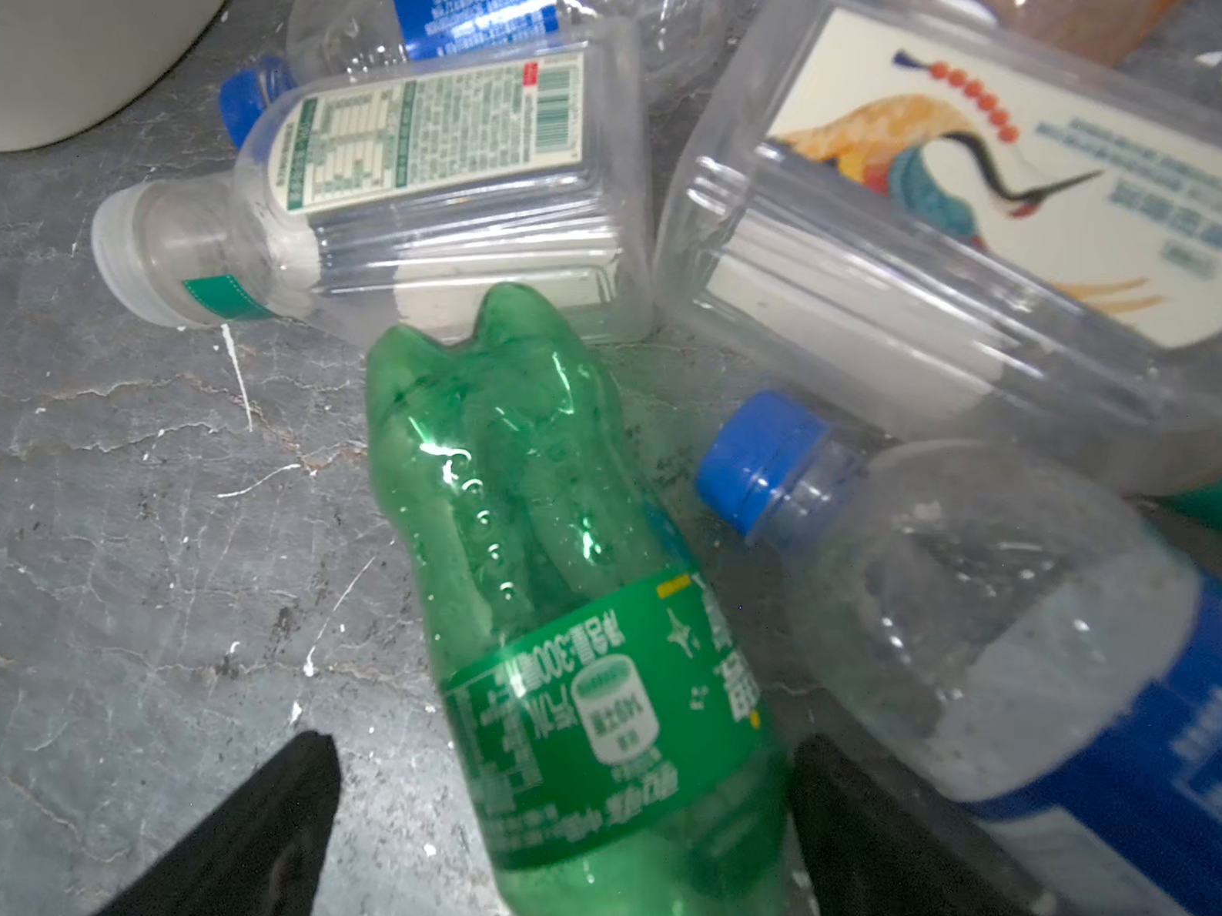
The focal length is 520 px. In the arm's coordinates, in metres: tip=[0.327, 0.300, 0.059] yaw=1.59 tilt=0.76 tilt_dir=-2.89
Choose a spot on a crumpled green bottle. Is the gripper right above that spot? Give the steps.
Crumpled green bottle: at (577, 640)
Going straight down, the gripper lands at: (557, 757)
Offset right in the picture ~ 0.007 m
Offset up in the picture ~ 0.020 m
Picture right, in the arm's axes = (cos(yaw), sin(yaw)) = (cos(1.59), sin(1.59)) = (-0.019, 1.000)
Picture up, in the arm's axes = (-sin(yaw), cos(yaw)) = (-1.000, -0.019)
Move = offset right * picture right + offset up * picture up = 0.007 * (-0.019, 1.000) + 0.020 * (-1.000, -0.019) = (-0.020, 0.007) m
New position = tip + move = (0.327, 0.300) + (-0.020, 0.007) = (0.307, 0.307) m
Length of the move = sqrt((-0.020)**2 + 0.007**2) = 0.021 m
Lined up (within 0.02 m)? 0.021 >= 0.02, so no
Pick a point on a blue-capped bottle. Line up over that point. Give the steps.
Blue-capped bottle: at (977, 624)
Going straight down, the gripper lands at: (557, 757)
Offset right in the picture ~ 0.069 m
Offset up in the picture ~ 0.022 m
Picture right, in the arm's axes = (cos(yaw), sin(yaw)) = (cos(1.59), sin(1.59)) = (-0.019, 1.000)
Picture up, in the arm's axes = (-sin(yaw), cos(yaw)) = (-1.000, -0.019)
Move = offset right * picture right + offset up * picture up = 0.069 * (-0.019, 1.000) + 0.022 * (-1.000, -0.019) = (-0.023, 0.069) m
New position = tip + move = (0.327, 0.300) + (-0.023, 0.069) = (0.304, 0.369) m
Length of the move = sqrt((-0.023)**2 + 0.069**2) = 0.073 m
Already lined up (within 0.02 m)? 0.073 >= 0.02, so no
